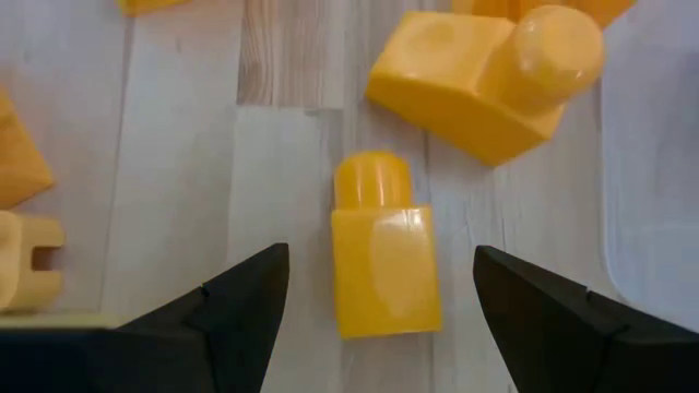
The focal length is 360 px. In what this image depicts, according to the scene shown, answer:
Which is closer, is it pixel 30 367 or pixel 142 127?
pixel 30 367

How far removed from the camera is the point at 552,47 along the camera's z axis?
95 mm

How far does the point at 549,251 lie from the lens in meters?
0.145

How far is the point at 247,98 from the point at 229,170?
31mm

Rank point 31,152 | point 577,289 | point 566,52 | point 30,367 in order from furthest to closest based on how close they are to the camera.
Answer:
point 31,152 > point 566,52 > point 577,289 > point 30,367

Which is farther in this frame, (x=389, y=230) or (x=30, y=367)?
(x=389, y=230)

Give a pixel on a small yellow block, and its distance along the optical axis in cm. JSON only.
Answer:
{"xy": [384, 257], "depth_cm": 10.7}

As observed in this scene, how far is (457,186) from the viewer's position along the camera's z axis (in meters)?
0.147

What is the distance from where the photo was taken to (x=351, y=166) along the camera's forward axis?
0.394 feet

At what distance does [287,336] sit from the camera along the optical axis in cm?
13.2

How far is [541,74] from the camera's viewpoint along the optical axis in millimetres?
97

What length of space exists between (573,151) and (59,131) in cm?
21.1

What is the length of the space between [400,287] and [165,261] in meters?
0.089

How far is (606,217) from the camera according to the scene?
148 mm

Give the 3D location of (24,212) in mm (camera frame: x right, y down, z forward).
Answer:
(-122, 5, 132)

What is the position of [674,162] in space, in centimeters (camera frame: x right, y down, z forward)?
(14.3, -1.6, 15.6)

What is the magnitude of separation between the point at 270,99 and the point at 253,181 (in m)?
0.035

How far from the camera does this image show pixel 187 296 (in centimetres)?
7.1
